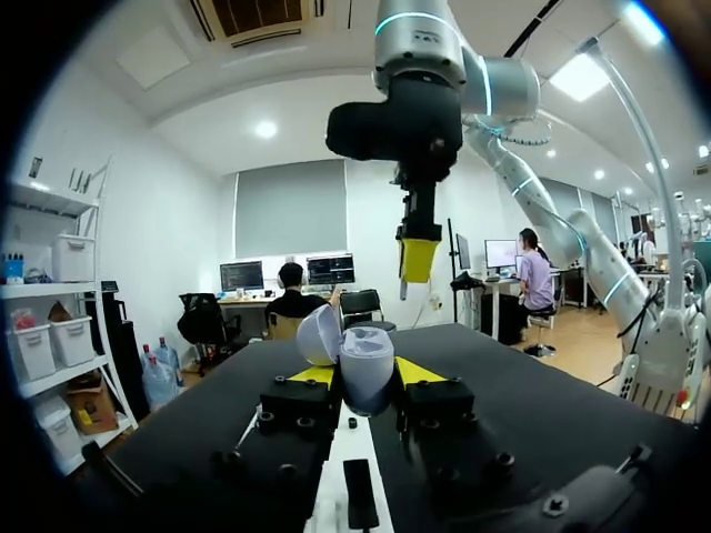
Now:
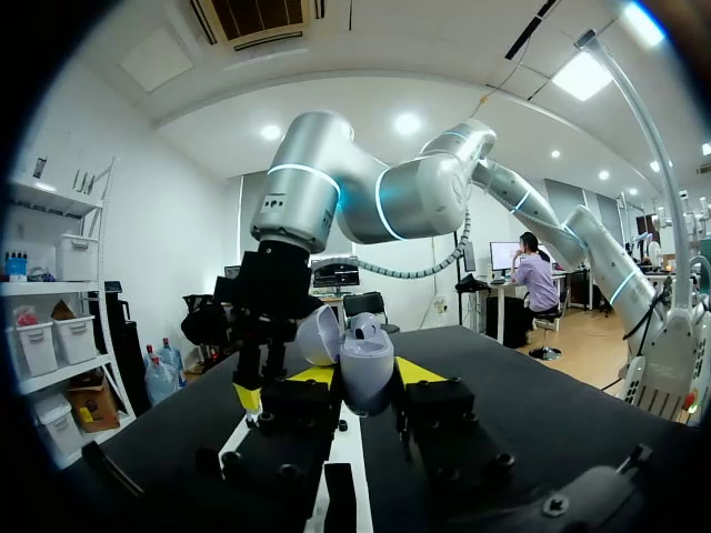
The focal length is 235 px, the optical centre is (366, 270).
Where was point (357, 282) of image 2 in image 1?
[352, 279]
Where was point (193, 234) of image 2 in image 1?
[189, 233]
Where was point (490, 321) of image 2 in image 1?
[485, 318]
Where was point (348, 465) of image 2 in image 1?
[365, 461]
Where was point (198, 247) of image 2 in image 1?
[193, 245]
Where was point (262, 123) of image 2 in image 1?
[258, 121]
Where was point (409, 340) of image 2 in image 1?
[407, 339]
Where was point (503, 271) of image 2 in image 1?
[498, 269]
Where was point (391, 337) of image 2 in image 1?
[390, 336]
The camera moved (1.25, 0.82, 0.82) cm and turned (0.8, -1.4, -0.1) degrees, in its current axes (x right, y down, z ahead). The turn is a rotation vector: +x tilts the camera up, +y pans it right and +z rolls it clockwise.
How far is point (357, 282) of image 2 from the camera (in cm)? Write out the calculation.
In image 1: (352, 279)
Lens distortion: small
With the camera's turn undone = (352, 279) rotated by (-0.8, 1.4, 0.1) degrees = (358, 282)
Disparity in x = 358 - 357 = 1 px, too small to triangulate
Depth ≈ 274.5 cm
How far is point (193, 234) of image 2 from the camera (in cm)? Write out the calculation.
In image 1: (189, 233)
Lens distortion: too large to triangulate
Depth ≈ 218.5 cm
